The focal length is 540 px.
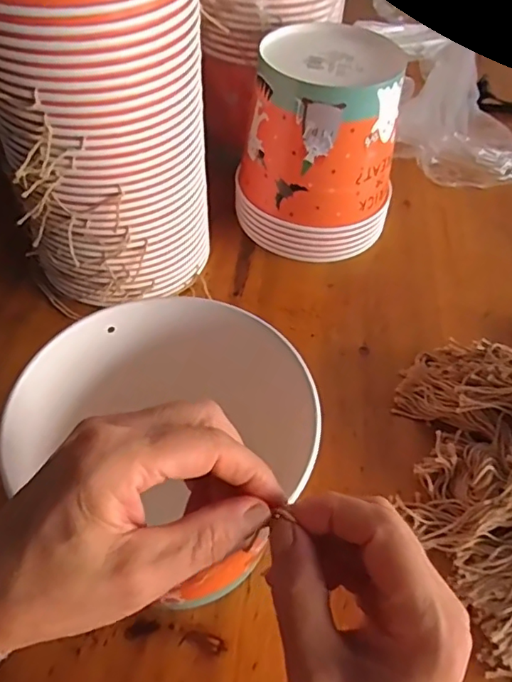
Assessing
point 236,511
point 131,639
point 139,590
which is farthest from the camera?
point 131,639

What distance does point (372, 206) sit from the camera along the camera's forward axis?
1.778 ft

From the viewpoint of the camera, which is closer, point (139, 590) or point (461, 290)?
point (139, 590)

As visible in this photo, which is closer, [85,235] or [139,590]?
[139,590]

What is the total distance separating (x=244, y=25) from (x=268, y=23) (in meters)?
0.02

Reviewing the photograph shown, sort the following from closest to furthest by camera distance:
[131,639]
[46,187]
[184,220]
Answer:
[131,639], [46,187], [184,220]

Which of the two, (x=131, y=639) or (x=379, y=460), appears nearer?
(x=131, y=639)

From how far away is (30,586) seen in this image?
0.589ft

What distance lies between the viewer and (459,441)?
414 mm

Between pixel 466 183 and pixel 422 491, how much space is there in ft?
1.36

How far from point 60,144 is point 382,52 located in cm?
30.4

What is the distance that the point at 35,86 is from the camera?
1.162 feet

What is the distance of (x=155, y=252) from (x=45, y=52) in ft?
0.57

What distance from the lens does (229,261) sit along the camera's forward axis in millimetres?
557

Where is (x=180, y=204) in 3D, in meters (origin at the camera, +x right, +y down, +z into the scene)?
(-0.069, -0.124, 0.493)

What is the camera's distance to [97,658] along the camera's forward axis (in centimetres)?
33.0

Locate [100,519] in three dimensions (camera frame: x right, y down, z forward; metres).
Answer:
(-0.053, 0.061, 0.184)

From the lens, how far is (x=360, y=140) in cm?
47.6

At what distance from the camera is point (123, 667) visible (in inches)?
12.90

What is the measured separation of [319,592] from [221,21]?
518 mm

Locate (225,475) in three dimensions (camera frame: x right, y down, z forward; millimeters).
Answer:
(-12, 52, 209)

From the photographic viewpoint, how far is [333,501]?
0.21m

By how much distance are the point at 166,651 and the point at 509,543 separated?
0.784ft
